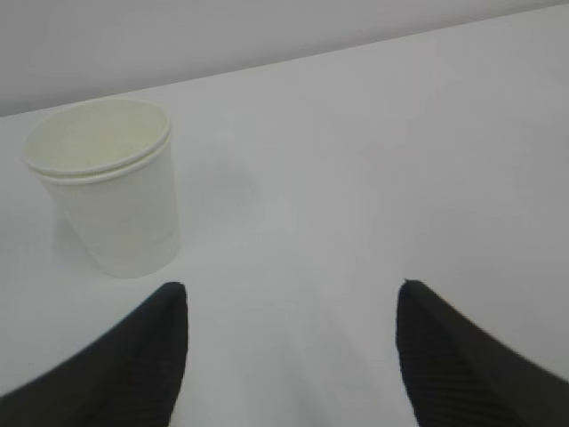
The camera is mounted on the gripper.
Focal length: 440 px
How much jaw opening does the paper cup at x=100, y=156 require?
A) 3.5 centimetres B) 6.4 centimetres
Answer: B
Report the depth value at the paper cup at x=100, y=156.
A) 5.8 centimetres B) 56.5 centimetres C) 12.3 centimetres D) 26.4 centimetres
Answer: D
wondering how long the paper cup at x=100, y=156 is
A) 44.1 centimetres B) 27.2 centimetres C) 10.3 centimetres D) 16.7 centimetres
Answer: C
